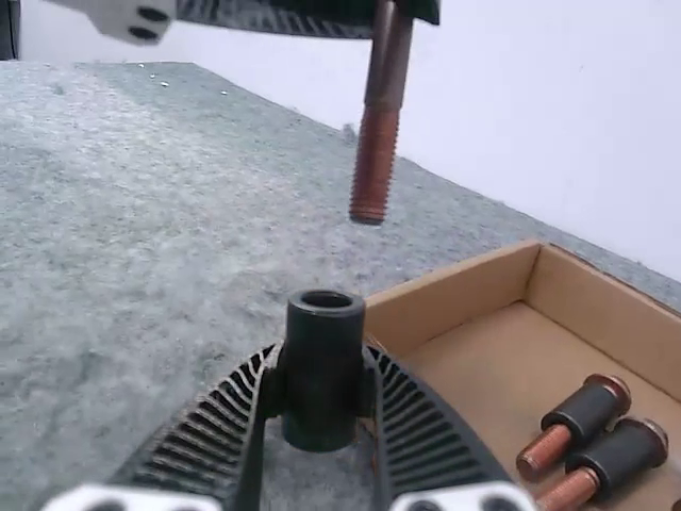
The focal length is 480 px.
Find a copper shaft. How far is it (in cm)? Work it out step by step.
Position in the image: (547, 449)
Edge pixels: (534, 441), (555, 464)
Apparent size = sqrt((555 - 534)**2 + (464 - 441)**2) = 31 px
Physical size ~ 1.2 cm
Distance = focal length * physical size / apparent size = 480 * 1.2 / 31 = 18.6 cm
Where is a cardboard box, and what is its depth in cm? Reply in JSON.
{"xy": [504, 330], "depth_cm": 26.3}
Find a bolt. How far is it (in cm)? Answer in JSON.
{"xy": [601, 399], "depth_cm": 21.0}
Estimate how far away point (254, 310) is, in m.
0.230
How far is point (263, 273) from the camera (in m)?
0.260
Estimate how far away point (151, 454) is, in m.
0.081
